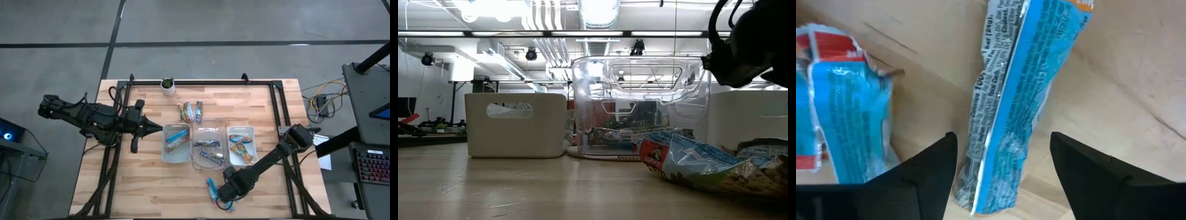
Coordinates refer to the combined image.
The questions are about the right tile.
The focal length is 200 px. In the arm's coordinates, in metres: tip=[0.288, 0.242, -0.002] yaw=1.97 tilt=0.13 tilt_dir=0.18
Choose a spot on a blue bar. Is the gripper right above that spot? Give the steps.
Blue bar: pixel (1013, 105)
Spot straight below the gripper: (1008, 142)
Error right in the image ≈ -0.001 m
Error up in the image ≈ 0.031 m
Image right, in the arm's axes = (cos(yaw), sin(yaw)) = (cos(1.97), sin(1.97)) = (-0.389, 0.921)
Image up, in the arm's axes = (-sin(yaw), cos(yaw)) = (-0.921, -0.389)
Move = error right * image right + error up * image up = -0.001 * (-0.389, 0.921) + 0.031 * (-0.921, -0.389) = (-0.028, -0.013) m
Target = tip + move = (0.288, 0.242) + (-0.028, -0.013) = (0.260, 0.229) m
Distance to move = sqrt((-0.028)^2 + (-0.013)^2) = 0.031 m
Lined up (within 0.02 m)? 0.031 >= 0.02, so no
